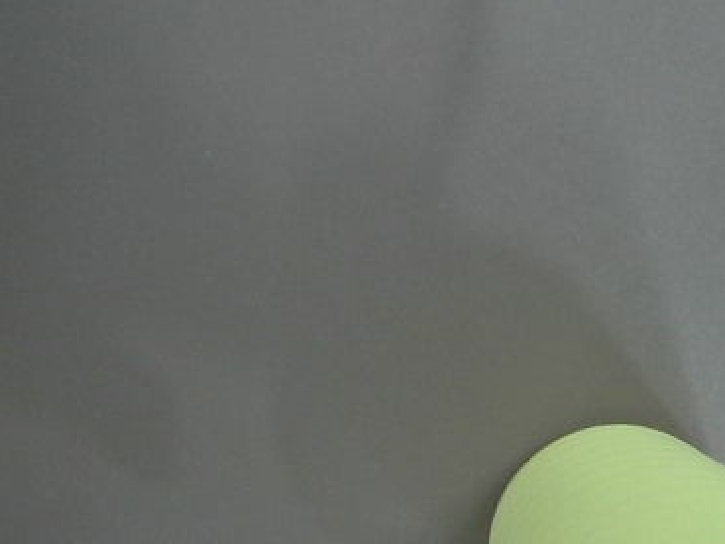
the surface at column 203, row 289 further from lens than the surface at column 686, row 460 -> Yes.
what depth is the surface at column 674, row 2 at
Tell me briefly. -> 191 millimeters from the camera.
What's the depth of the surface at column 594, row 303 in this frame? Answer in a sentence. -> The camera is 202 millimeters from the surface at column 594, row 303.
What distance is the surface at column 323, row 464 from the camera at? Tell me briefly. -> Roughly 210 millimeters from the viewpoint.
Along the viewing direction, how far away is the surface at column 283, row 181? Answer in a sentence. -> The camera is 199 millimeters from the surface at column 283, row 181.
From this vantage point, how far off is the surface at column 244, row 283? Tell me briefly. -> About 203 millimeters.
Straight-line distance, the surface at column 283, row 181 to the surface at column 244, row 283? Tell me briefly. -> About 24 millimeters, straight-line.
